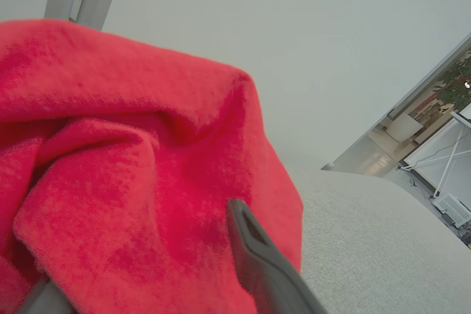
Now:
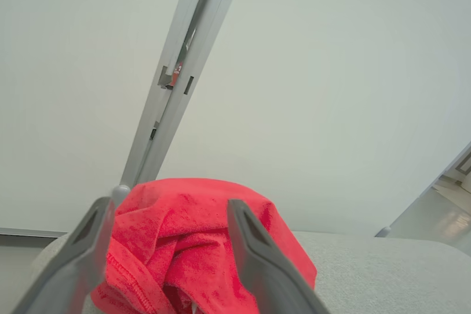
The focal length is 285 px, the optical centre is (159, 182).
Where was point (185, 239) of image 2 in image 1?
[62, 131]
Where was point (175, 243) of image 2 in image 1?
[39, 139]
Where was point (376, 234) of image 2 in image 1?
[322, 168]
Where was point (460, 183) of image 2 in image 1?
[385, 129]
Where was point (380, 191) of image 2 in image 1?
[331, 125]
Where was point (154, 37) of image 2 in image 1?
out of view
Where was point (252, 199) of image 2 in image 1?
[212, 67]
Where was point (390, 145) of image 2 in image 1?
[351, 71]
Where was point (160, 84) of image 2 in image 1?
out of view
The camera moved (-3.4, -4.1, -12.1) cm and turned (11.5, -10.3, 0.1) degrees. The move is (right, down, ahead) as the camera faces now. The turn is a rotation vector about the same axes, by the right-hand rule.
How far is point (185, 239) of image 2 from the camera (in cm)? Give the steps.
Same point in image 1: (62, 131)
Lens distortion: small
With the camera's turn undone = (62, 131) rotated by (-11.5, 10.3, -0.1) degrees = (118, 190)
Disparity in x = 118 - 185 = -67 px
Pixels from centre = 118 - 159 = -41 px
Depth = (focal length * move right - pixels from centre * move ahead) / disparity = (285 * (-3.4) - (-41) * (-12.1)) / (-67) = (-969 - 496.1) / (-67) = -1465.1 / (-67) = 21.9 cm
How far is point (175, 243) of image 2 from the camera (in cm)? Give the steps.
Same point in image 1: (39, 139)
Lens distortion: small
With the camera's turn undone = (39, 139) rotated by (-11.5, 10.3, -0.1) degrees = (97, 198)
Disparity in x = 97 - 175 = -78 px
Pixels from centre = 97 - 159 = -62 px
Depth = (focal length * move right - pixels from centre * move ahead) / disparity = (285 * (-3.4) - (-62) * (-12.1)) / (-78) = (-969 - 750.2) / (-78) = -1719.2 / (-78) = 22.0 cm
